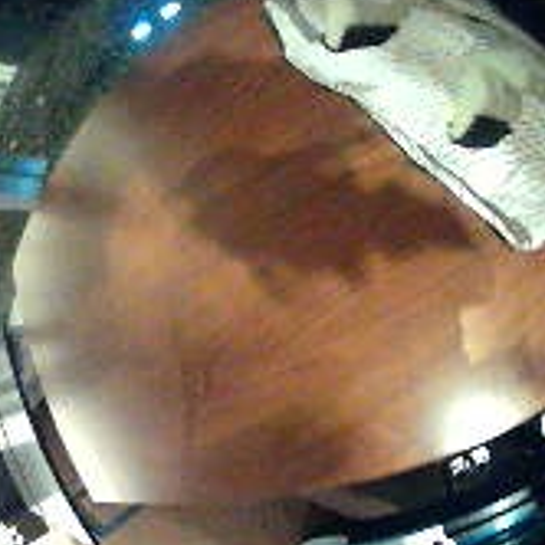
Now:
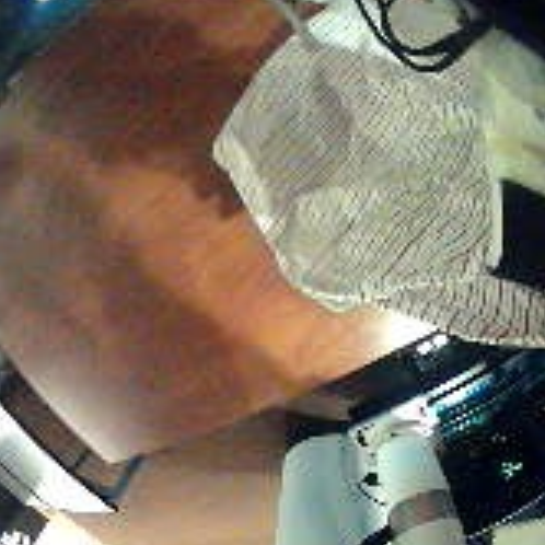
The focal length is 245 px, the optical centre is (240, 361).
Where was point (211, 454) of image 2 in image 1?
[221, 525]
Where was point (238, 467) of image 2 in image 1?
out of view
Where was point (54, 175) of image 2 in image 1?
[88, 221]
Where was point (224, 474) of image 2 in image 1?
out of view
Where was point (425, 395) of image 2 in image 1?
[444, 526]
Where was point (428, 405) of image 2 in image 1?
[448, 538]
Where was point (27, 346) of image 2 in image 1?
[48, 368]
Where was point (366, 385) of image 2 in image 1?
[401, 489]
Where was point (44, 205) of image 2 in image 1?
[78, 246]
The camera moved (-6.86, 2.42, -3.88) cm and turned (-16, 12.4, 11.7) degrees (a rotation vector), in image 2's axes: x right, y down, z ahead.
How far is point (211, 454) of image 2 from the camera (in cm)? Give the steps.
In image 1: (221, 525)
Lens distortion: too large to triangulate
Estimated depth ~ 154.2 cm
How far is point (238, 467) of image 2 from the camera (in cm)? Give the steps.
In image 1: out of view, so can't triangulate
Estimated depth ~ 156.5 cm
